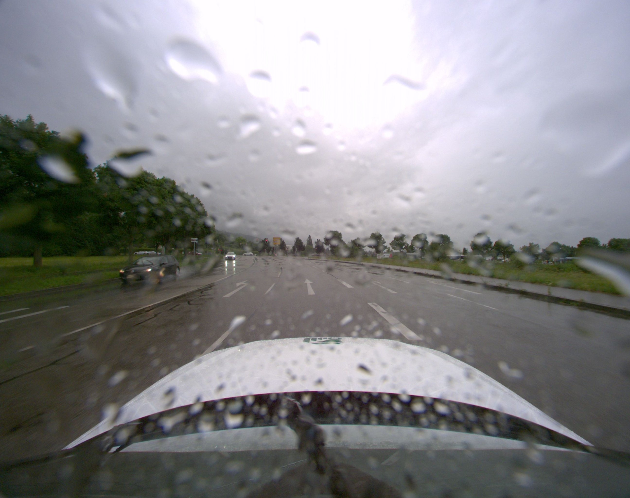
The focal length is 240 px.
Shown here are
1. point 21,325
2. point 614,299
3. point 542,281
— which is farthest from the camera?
point 542,281

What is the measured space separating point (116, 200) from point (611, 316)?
92.9 ft

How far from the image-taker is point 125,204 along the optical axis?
23.5 m

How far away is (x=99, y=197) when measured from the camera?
58.3 feet

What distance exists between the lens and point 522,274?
1359cm

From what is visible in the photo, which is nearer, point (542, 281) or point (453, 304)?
point (453, 304)

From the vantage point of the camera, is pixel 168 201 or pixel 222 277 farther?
pixel 168 201

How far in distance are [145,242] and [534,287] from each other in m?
83.3

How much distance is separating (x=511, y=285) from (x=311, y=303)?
982 cm

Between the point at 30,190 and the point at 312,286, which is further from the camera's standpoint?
the point at 30,190

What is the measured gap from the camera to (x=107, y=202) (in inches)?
723

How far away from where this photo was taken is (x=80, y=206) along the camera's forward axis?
17.0m

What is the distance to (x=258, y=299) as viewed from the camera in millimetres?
8120

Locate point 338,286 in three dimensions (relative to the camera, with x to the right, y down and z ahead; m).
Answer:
(0.90, 1.77, 10.94)

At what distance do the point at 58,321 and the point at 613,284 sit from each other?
17138 millimetres

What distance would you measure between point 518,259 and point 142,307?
75.2 metres

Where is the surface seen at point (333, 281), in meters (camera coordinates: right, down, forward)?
(0.74, 1.81, 12.78)

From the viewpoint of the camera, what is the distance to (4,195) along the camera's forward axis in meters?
13.8

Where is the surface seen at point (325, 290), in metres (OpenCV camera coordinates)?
(0.26, 1.74, 9.72)

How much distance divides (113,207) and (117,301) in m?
14.9

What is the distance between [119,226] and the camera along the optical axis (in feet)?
88.0

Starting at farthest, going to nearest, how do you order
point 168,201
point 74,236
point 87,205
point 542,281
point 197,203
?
point 74,236 → point 197,203 → point 168,201 → point 87,205 → point 542,281

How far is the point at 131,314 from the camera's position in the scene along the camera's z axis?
648 cm
